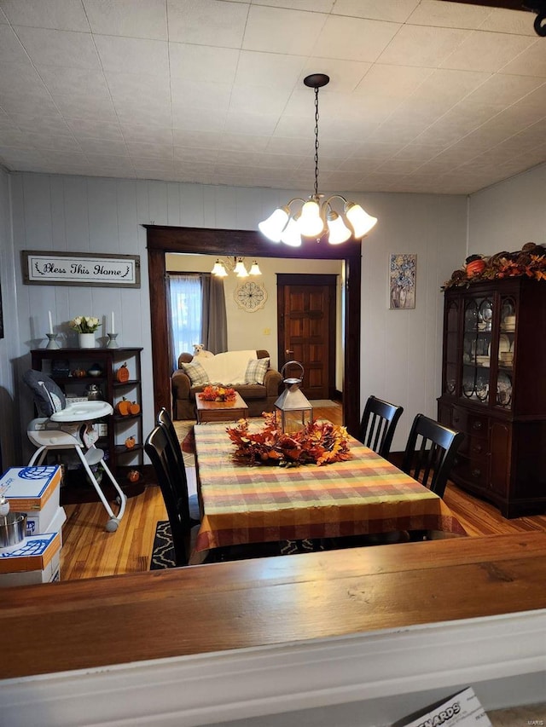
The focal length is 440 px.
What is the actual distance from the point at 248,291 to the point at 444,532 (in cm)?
644

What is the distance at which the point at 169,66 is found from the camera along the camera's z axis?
1.98 metres

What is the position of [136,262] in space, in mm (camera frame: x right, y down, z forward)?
(-1149, -852, 3656)

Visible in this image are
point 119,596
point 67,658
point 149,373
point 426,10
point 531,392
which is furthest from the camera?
point 149,373

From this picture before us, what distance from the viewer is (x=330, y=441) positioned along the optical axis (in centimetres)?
213

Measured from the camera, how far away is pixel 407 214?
404 cm

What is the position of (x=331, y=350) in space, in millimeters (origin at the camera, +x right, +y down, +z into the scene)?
(1036, -227, 7719)

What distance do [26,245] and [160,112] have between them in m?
1.76

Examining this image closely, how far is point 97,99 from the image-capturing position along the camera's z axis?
7.45ft

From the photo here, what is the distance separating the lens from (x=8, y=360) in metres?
3.32

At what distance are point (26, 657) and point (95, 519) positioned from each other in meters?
2.87

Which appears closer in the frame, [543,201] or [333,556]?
[333,556]

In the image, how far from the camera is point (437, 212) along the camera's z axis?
4.09 meters

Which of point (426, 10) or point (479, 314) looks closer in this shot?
point (426, 10)

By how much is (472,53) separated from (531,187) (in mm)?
1875

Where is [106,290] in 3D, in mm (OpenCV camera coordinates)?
(-1393, -613, 3637)

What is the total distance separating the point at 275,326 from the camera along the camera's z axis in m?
7.70

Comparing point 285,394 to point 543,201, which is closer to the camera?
point 285,394

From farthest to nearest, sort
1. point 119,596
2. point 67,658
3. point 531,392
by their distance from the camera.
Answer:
point 531,392 > point 119,596 > point 67,658

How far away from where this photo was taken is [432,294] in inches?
164

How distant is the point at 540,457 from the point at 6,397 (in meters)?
4.00

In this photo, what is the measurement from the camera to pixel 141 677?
56 centimetres

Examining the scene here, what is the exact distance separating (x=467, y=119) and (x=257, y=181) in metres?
1.67
